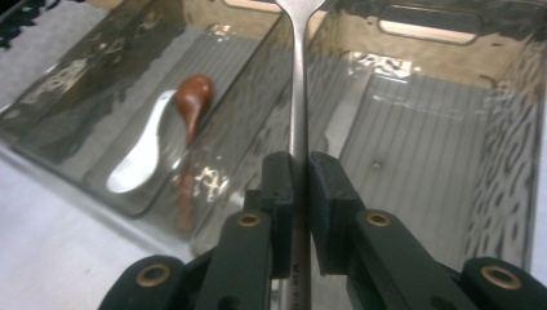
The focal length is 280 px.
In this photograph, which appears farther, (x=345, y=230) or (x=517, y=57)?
(x=517, y=57)

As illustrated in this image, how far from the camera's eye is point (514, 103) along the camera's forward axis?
0.200 m

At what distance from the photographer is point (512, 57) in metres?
0.229

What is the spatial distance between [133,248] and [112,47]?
0.218 m

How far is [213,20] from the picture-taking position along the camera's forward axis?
14.45 inches

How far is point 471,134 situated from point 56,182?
407 mm

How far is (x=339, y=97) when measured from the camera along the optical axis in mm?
281

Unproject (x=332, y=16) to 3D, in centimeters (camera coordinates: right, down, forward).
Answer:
(5.3, -12.5, 25.2)

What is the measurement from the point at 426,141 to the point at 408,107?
0.038 metres

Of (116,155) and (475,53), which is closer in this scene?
(475,53)

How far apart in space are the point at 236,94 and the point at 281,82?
0.265ft

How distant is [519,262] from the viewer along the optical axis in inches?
5.14

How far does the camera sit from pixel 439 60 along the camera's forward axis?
0.266 meters

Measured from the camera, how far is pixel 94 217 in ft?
0.873

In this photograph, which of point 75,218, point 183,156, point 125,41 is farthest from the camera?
point 125,41

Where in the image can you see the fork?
(297, 78)

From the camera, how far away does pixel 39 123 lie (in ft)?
0.888

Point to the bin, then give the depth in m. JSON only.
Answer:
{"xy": [445, 129], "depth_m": 0.246}

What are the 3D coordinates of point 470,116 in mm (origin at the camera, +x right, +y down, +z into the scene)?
(175, -34, 248)
